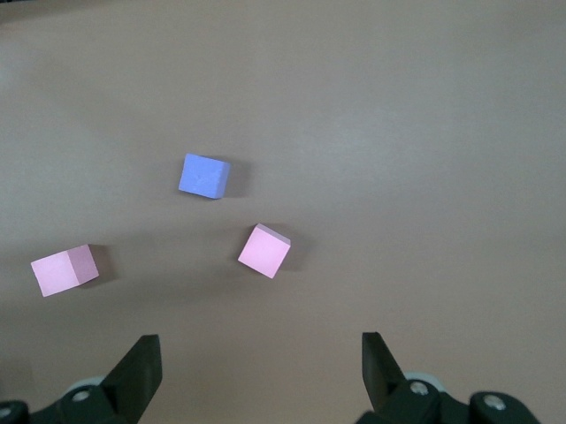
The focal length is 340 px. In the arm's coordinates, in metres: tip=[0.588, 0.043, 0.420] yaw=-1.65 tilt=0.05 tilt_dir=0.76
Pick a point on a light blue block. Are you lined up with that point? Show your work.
Light blue block: pixel (205, 174)
Spot straight below the gripper: (286, 228)
Gap right in the image ≈ -0.121 m
Gap up in the image ≈ 0.092 m
Image right, in the arm's axes = (cos(yaw), sin(yaw)) = (cos(-1.65), sin(-1.65)) = (-0.079, -0.997)
Image up, in the arm's axes = (-sin(yaw), cos(yaw)) = (0.997, -0.079)
Move = gap right × image right + gap up × image up = -0.121 × (-0.079, -0.997) + 0.092 × (0.997, -0.079) = (0.101, 0.113) m
Target = tip + move = (0.588, 0.043) + (0.101, 0.113) = (0.689, 0.156) m
Distance to move = √(0.101² + 0.113²) = 0.152 m
Lined up (within 0.02 m)? 0.152 ≥ 0.02, so no
